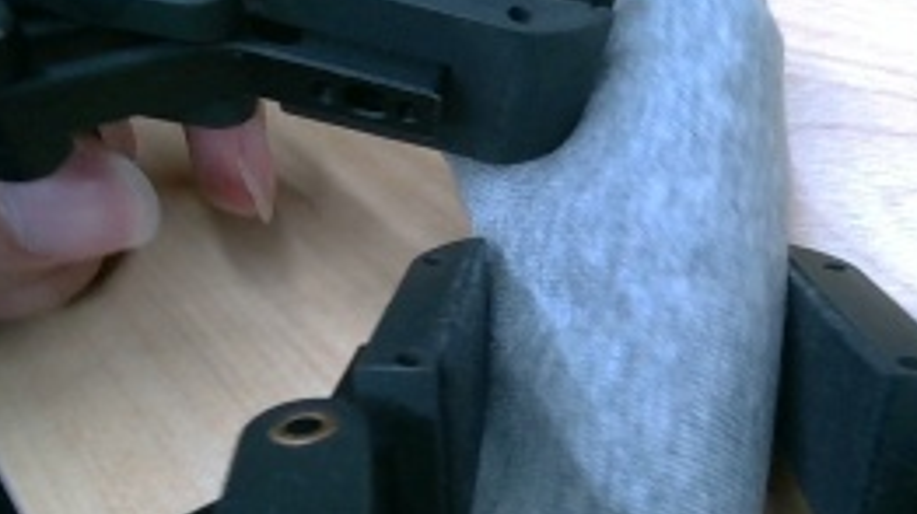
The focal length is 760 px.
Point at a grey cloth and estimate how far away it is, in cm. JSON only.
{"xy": [631, 225], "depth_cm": 8.4}
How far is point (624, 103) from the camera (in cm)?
9.0
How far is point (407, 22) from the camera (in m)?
0.088
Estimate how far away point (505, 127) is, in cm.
9.6
